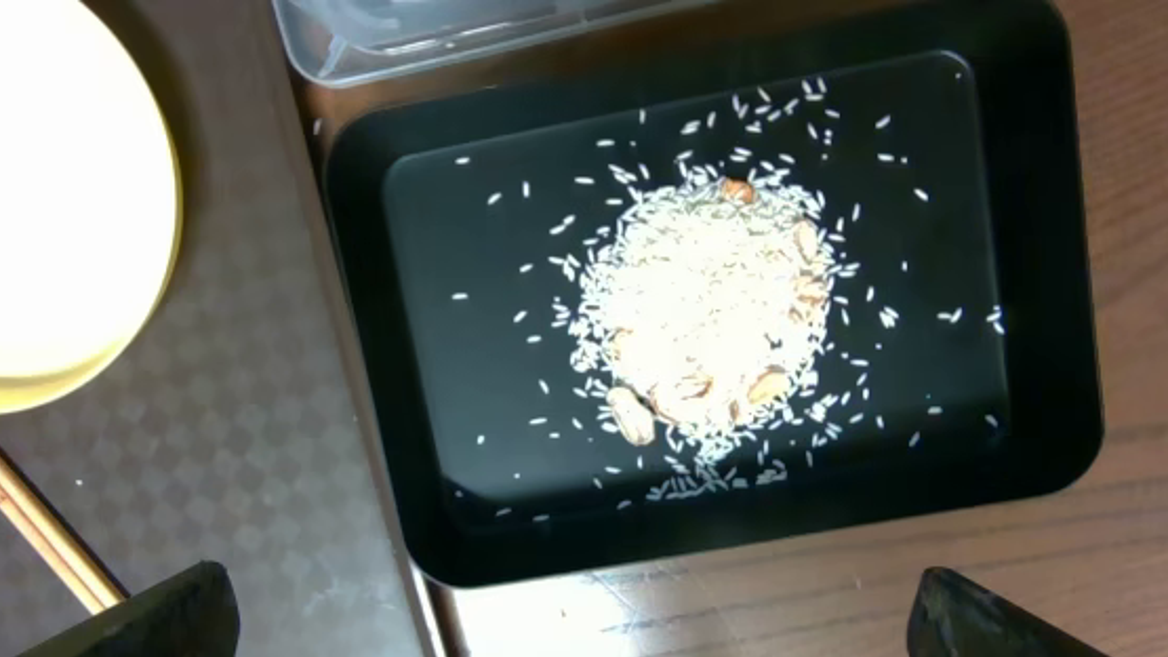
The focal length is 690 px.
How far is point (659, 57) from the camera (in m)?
0.27
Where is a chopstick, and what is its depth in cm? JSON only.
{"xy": [95, 590], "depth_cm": 31.6}
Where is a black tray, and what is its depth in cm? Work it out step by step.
Position in the image: (956, 64)
Endpoints: (364, 351), (1083, 232)
Size in the image = sqrt((1083 - 364)**2 + (351 - 232)**2) = 729 px
Real size ~ 27.7 cm
Depth = focal length * real size / size in the image = 690 * 27.7 / 729 = 26.2 cm
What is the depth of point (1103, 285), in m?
0.29
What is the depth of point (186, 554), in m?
0.31
